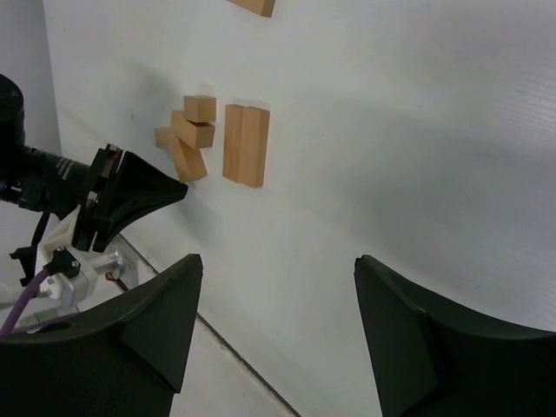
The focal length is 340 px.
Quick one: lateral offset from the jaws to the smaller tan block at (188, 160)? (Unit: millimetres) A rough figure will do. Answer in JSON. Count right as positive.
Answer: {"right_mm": -106}
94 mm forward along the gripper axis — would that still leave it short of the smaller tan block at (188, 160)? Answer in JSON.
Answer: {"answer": true}
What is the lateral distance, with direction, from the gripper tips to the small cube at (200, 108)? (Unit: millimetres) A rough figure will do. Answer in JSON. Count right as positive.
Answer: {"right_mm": -82}
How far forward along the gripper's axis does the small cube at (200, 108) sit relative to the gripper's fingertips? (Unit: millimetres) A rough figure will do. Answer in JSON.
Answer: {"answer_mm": 231}
